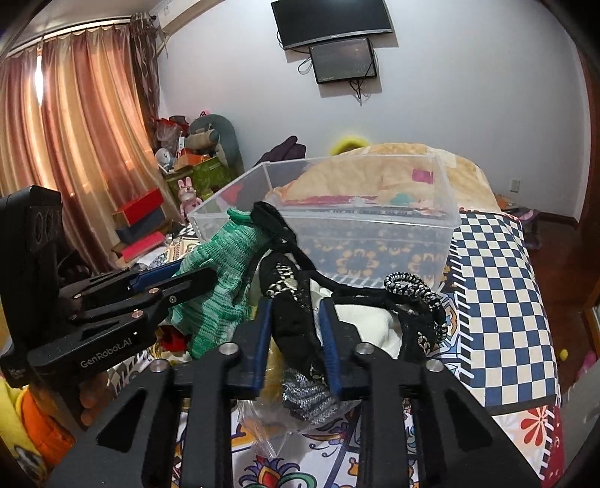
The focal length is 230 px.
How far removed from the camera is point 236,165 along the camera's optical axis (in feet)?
5.830

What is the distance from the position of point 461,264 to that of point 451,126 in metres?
1.487

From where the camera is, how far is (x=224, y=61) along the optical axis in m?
1.329

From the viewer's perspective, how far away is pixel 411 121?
1.189 metres

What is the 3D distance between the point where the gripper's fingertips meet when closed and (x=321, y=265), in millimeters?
79

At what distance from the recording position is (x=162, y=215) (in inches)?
44.57

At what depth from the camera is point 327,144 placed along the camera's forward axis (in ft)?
4.990

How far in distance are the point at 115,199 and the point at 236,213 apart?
1.812m

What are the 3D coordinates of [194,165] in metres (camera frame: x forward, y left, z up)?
(1.500, 0.713, 0.607)

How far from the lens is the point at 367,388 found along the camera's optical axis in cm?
6.2

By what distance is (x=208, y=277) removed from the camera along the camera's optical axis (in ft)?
0.498

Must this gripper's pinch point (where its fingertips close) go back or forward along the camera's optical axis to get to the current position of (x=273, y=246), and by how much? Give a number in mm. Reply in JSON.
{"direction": "forward", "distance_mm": 29}

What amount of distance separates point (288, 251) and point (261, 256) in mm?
20

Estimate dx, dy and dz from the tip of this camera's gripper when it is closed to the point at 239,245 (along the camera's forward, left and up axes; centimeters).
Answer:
(3.0, 3.9, 3.9)

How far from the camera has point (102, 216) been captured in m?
1.246

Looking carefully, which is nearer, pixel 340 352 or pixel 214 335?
pixel 340 352

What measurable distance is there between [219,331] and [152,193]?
1206 mm

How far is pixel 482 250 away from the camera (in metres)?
0.185

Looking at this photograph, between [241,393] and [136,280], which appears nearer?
[241,393]

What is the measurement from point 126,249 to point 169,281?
100.8 centimetres

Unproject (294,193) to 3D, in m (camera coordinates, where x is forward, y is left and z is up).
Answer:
(0.354, -0.002, 0.086)

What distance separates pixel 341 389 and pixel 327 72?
159.7cm

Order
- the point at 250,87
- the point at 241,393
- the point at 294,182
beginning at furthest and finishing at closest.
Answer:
the point at 250,87
the point at 294,182
the point at 241,393

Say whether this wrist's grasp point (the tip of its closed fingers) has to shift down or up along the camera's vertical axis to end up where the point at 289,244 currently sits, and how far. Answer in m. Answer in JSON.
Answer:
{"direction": "up", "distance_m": 0.040}

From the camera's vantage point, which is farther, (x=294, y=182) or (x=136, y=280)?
(x=294, y=182)

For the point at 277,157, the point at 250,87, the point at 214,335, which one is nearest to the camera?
the point at 214,335

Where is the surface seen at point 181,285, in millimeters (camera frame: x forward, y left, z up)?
(139, 73, -24)
